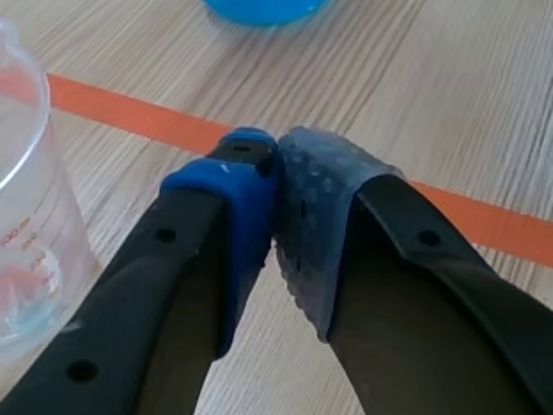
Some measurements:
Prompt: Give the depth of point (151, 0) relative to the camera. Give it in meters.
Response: about 0.384 m

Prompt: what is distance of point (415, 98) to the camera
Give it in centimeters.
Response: about 31.5 cm

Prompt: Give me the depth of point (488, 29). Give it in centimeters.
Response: about 34.3 cm

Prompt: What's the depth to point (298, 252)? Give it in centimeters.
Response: about 12.1 cm

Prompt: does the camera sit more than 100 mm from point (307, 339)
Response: yes

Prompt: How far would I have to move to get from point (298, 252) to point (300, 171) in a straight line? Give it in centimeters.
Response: about 1.4 cm

